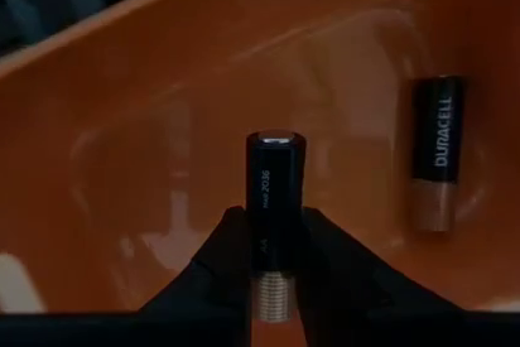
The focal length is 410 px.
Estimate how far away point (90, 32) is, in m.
0.08
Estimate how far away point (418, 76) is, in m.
0.13
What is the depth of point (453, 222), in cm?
13.0
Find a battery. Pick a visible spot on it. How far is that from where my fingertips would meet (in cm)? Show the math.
Where the fingertips would meet: at (270, 227), depth ~ 11.0 cm
Battery: at (438, 94), depth ~ 12.4 cm
Forward = object depth - fingertip depth = 12.4 - 11.0 = 1.4 cm
Right of the fingertips ~ 5.3 cm
Down from the fingertips ~ -3.8 cm
Total distance = sqrt(forward**2 + right**2 + down**2) = sqrt(1.4**2 + 5.3**2 + (-3.8)**2) = 6.7 cm
